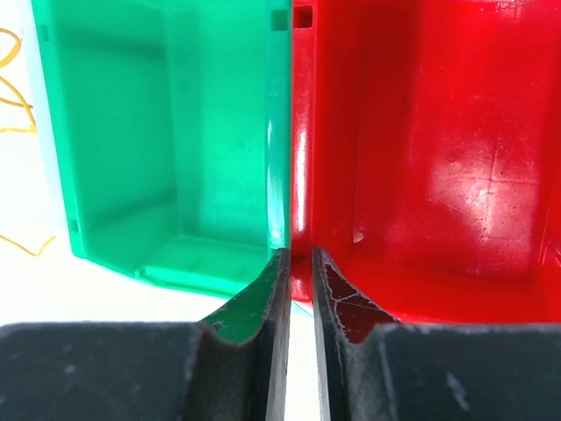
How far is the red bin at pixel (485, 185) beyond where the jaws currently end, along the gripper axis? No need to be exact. 5 centimeters from the fingertips.
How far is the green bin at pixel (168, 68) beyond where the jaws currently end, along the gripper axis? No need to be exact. 14 centimeters from the fingertips.
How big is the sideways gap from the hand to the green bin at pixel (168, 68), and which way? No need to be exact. Close to 8 centimeters to the left.
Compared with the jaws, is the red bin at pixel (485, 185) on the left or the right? The red bin at pixel (485, 185)? right.
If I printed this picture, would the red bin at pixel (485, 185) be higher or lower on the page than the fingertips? In the picture, the red bin at pixel (485, 185) appears higher than the fingertips.
